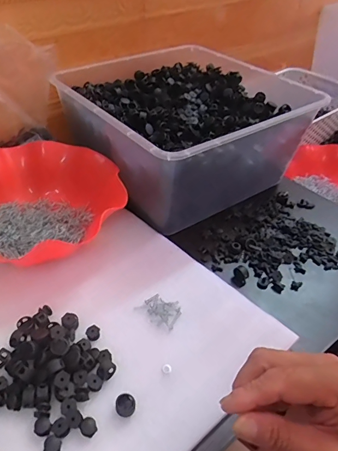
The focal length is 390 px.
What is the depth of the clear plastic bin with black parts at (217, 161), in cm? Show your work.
Endpoints: (59, 100), (330, 100)
Actual span ~ 41.8 cm
Span in the image = 330 - 59 = 271 px
Depth = focal length * actual span / span in the image = 390 * 41.8 / 271 = 60.2 cm
